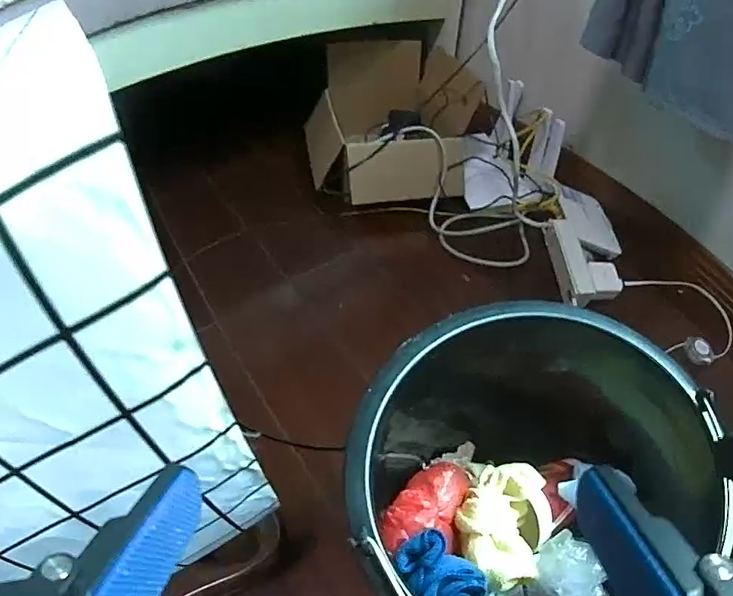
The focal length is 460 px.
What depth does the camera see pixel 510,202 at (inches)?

Looks like 29.1 in.

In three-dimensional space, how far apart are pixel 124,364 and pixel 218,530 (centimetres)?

They're about 16.0 cm apart.

